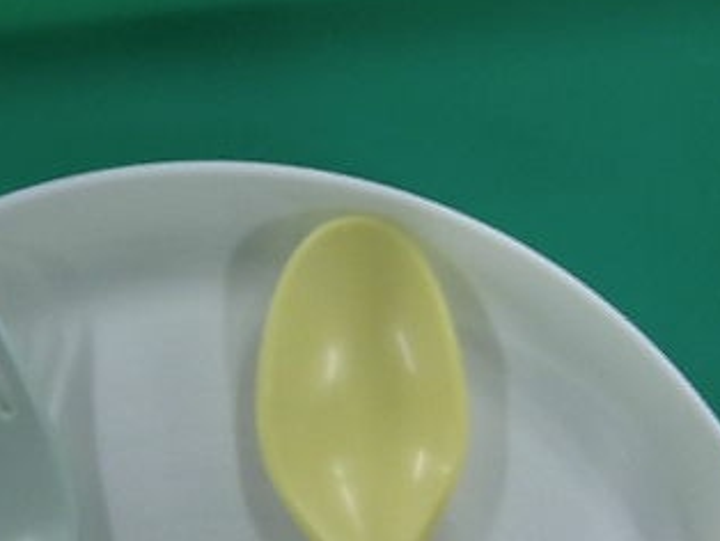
**Question:** Not the pixel distance, the real one: how far is point 60,157 from point 8,246?
**Answer:** Close to 2.3 centimetres.

**Question:** I need to know: is the plate @ 622,494 over 9.3 centimetres from the camera? Yes or no?
**Answer:** Yes

**Question:** Estimate depth: point 120,285.
**Answer:** The depth is 17.4 centimetres.

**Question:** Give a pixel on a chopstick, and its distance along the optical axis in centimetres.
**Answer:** I can't see the chopstick here.

